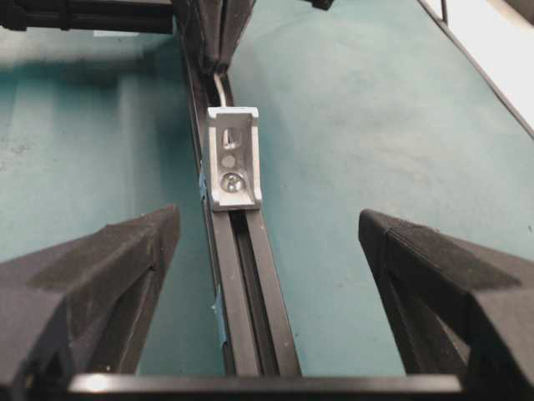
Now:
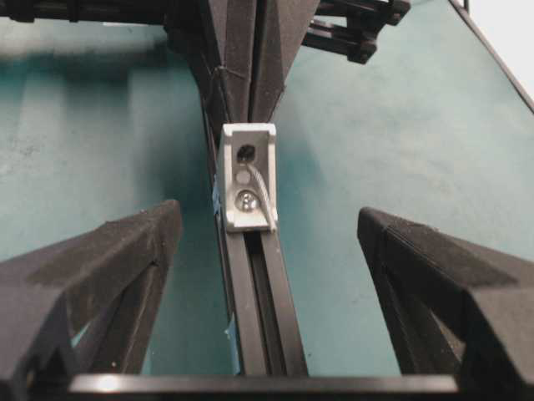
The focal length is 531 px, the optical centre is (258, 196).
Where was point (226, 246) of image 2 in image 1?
[212, 223]
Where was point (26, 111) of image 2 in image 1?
[17, 113]
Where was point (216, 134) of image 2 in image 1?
[202, 123]
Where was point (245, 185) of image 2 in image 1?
[230, 168]
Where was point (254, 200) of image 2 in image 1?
[239, 181]
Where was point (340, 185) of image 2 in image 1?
[324, 178]
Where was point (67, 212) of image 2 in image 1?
[57, 204]
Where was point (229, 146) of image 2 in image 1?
[213, 128]
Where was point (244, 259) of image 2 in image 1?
[230, 236]
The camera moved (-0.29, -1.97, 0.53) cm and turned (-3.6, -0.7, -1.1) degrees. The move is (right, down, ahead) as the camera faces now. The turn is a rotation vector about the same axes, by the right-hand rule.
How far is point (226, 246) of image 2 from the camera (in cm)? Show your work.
Same point in image 1: (212, 223)
Lens distortion: small
Without the rotation = (212, 223) rotated by (3.6, 0.7, 1.1) degrees = (218, 189)
Parallax in y = 189 - 246 = -57 px
Pixels from centre = 189 - 196 = -7 px
Depth = (focal length * move down - pixels from centre * move ahead) / parallax = (531 * (-1.97) - (-7) * 0.53) / (-57) = (-1046.07 - (-3.71)) / (-57) = -1042.36 / (-57) = 18.3 cm
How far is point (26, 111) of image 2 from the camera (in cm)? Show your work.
Same point in image 1: (17, 113)
Lens distortion: small
Without the rotation = (17, 113) rotated by (3.6, 0.7, 1.1) degrees = (24, 74)
Parallax in y = 74 - 111 = -37 px
Pixels from centre = 74 - 196 = -122 px
Depth = (focal length * move down - pixels from centre * move ahead) / parallax = (531 * (-1.97) - (-122) * 0.53) / (-37) = (-1046.07 - (-64.66)) / (-37) = -981.41 / (-37) = 26.5 cm
